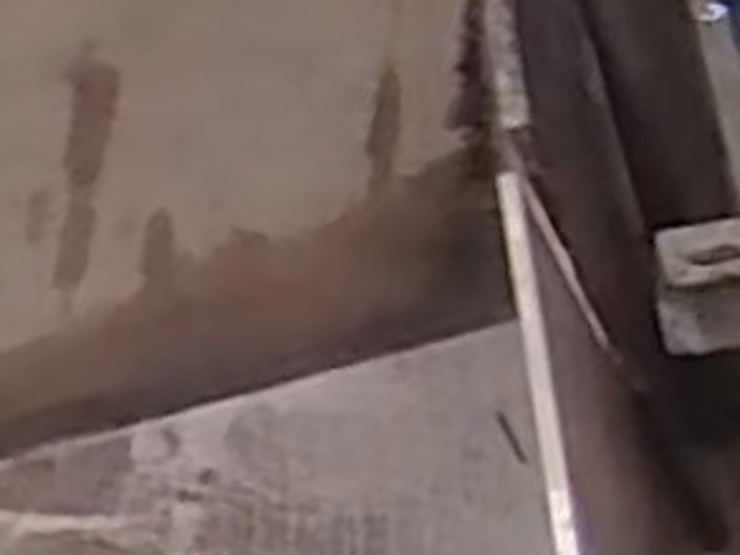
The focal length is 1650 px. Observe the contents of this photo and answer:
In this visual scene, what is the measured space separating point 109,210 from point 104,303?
0.105 metres

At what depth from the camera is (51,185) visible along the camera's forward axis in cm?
128.9

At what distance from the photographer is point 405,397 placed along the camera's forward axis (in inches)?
58.87

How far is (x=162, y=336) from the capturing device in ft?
4.705

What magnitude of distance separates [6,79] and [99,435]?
0.410 metres

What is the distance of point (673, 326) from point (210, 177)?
0.425 meters

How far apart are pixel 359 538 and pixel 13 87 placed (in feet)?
1.591

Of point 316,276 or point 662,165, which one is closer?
point 662,165

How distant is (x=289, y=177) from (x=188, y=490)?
0.315 metres

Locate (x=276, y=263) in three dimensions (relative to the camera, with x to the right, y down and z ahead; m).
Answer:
(-0.078, -0.011, 1.398)

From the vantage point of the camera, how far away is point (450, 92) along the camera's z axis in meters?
1.288

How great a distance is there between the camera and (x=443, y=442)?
1471mm

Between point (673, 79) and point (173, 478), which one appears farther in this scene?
point (173, 478)

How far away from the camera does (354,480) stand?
1.451 metres

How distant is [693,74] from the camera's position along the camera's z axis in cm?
123.7

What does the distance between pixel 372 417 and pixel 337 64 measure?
0.378 metres

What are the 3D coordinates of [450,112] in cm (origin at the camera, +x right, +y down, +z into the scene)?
(6.4, -13.0, 130.5)

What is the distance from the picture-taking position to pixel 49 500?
4.866 feet

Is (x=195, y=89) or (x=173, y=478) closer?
(x=195, y=89)

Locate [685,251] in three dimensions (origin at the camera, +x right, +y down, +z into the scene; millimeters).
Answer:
(192, -16, 996)

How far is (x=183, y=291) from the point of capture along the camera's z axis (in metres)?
1.402
